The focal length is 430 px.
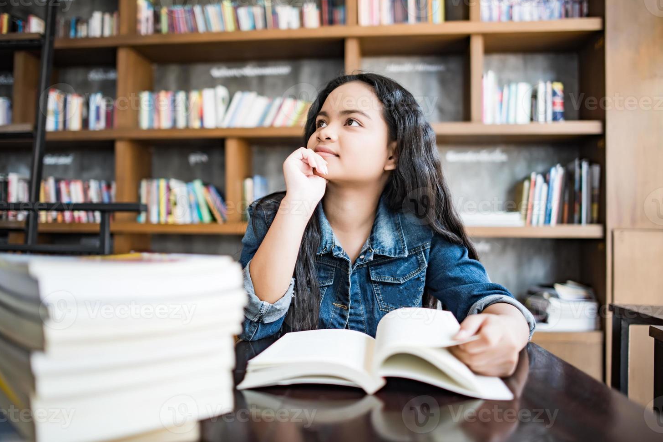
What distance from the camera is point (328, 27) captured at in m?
2.30

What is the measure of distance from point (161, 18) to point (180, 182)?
946mm

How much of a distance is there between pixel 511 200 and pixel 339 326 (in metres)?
1.82

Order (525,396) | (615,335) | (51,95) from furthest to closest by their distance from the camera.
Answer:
(51,95) → (615,335) → (525,396)

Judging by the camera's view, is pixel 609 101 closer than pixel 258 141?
Yes

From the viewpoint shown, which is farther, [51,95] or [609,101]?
[51,95]

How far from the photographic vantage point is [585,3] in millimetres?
2321

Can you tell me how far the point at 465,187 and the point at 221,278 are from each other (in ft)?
7.93

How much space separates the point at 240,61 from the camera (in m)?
2.77

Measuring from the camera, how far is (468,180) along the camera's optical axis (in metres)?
2.62

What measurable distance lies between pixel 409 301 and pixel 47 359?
948 mm

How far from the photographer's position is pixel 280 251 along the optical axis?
0.95 meters

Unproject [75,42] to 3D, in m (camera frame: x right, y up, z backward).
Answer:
(-1.47, 1.02, -2.49)

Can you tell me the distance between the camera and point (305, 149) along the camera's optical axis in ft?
3.71

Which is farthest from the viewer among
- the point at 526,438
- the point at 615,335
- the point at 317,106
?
the point at 317,106

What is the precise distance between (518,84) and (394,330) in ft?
6.98

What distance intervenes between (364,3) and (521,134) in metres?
1.08

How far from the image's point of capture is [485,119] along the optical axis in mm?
2311

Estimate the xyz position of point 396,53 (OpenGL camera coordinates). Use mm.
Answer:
(391, 1005, -2613)

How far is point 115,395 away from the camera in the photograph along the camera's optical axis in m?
0.35

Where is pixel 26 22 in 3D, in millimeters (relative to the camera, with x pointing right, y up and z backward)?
(-1914, 1244, -2725)

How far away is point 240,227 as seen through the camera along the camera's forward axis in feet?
7.69

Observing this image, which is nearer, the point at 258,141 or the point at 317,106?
the point at 317,106
